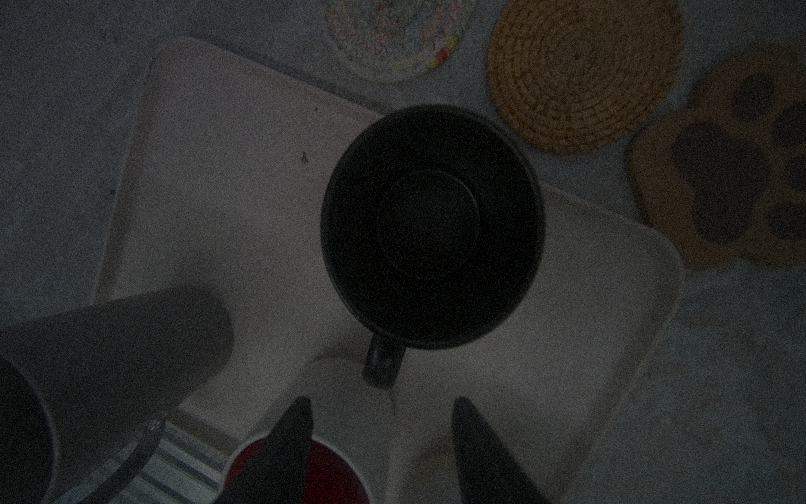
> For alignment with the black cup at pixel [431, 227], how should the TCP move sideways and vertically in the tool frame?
Right by 0.036 meters / up by 0.015 meters.
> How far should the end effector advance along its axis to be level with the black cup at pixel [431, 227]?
About 0.116 meters.
